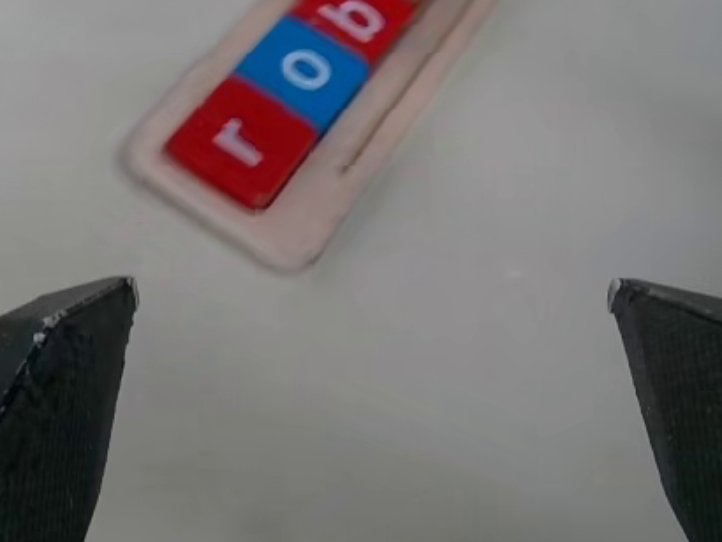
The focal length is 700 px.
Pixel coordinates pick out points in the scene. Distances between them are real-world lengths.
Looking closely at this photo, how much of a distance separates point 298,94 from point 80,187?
6.6cm

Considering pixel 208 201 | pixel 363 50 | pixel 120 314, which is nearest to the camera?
pixel 120 314

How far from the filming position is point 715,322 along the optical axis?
0.08 meters

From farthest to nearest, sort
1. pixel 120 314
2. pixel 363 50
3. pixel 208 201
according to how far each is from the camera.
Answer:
pixel 363 50 → pixel 208 201 → pixel 120 314

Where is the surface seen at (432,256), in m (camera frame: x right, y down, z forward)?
(0.020, -0.004, 0.198)

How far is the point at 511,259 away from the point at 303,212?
0.205 ft

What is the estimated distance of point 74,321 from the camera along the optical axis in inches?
3.02

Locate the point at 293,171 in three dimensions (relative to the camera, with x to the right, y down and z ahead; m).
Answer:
(-0.019, -0.027, 0.190)

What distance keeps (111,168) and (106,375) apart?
0.11 metres

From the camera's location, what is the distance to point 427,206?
0.20 meters

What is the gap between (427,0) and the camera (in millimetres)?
234

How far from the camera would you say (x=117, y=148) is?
7.21 inches

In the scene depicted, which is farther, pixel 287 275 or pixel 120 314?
pixel 287 275

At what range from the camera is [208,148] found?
0.18 meters

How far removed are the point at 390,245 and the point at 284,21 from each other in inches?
3.01

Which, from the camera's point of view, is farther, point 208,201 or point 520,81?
point 520,81

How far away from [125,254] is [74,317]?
98 millimetres

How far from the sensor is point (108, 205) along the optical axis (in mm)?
175

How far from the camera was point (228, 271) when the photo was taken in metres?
0.18

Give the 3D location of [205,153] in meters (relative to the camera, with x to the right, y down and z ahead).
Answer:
(-0.042, -0.031, 0.183)

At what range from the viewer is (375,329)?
0.601ft

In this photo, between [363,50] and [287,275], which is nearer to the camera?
[287,275]

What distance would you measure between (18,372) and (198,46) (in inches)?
6.36
